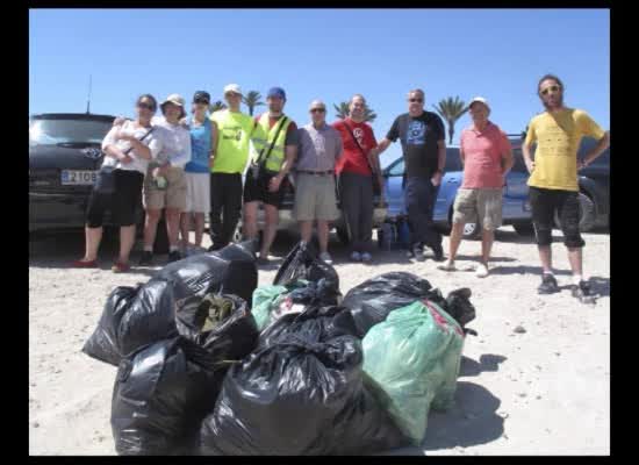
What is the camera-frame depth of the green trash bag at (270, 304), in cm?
348.2
